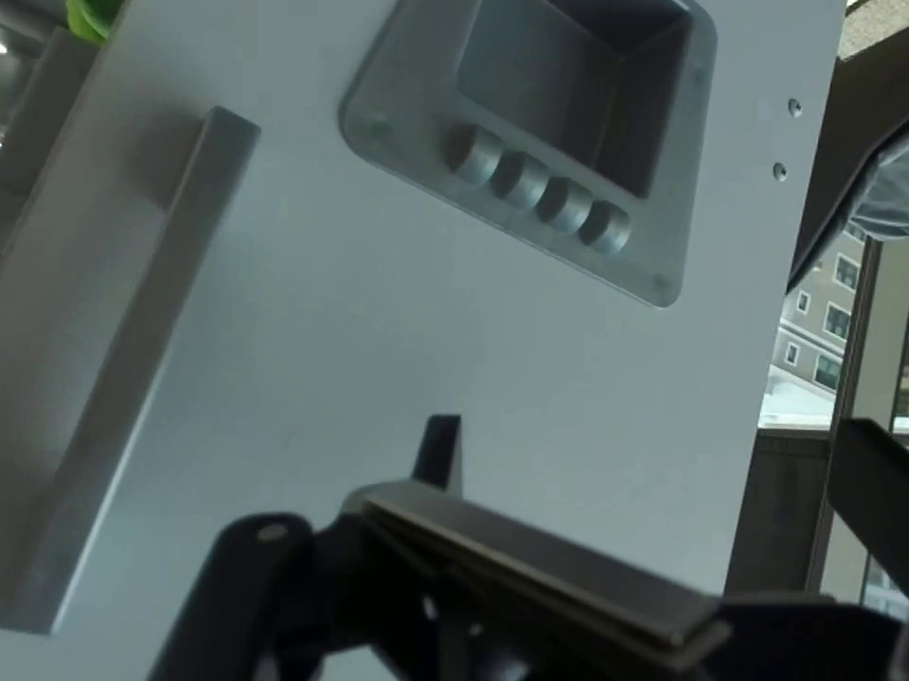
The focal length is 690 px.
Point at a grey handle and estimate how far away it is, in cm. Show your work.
Position in the image: (33, 606)
Endpoints: (22, 631), (240, 117)
Apparent span = sqrt((240 - 22)^2 + (631 - 117)^2) = 558 px
Actual span: about 11.9 cm
Depth = focal length * actual span / apparent span = 690 * 11.9 / 558 = 14.7 cm
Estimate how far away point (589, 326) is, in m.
0.235
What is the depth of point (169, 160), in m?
0.173
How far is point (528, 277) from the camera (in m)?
0.224
